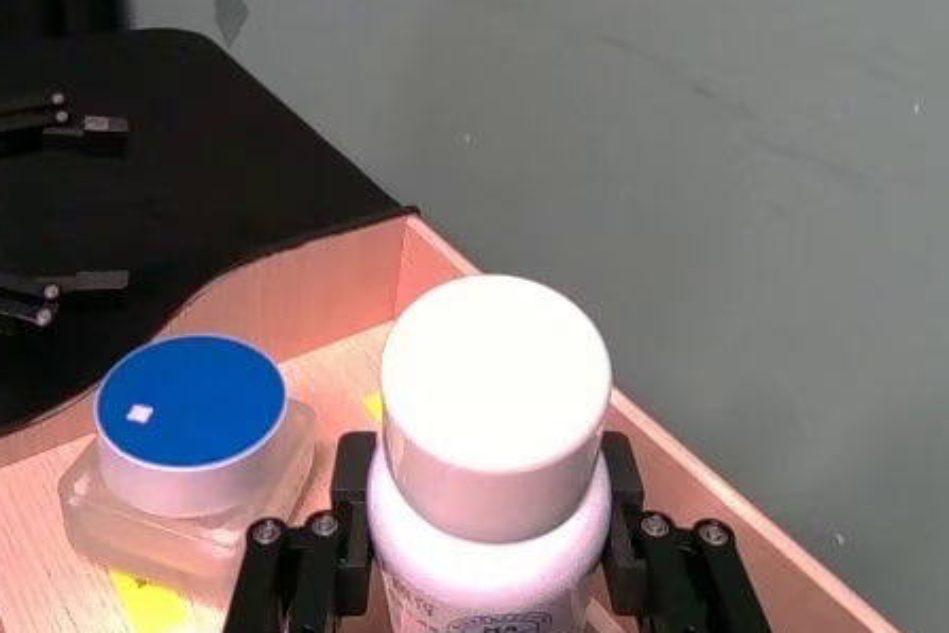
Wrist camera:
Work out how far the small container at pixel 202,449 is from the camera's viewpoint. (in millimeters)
224
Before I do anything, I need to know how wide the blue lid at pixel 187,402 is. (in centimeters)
5.2
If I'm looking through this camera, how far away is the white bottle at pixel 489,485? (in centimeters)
11.6
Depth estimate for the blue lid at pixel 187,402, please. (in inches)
9.3
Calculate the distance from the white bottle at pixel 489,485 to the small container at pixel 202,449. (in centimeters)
13.3
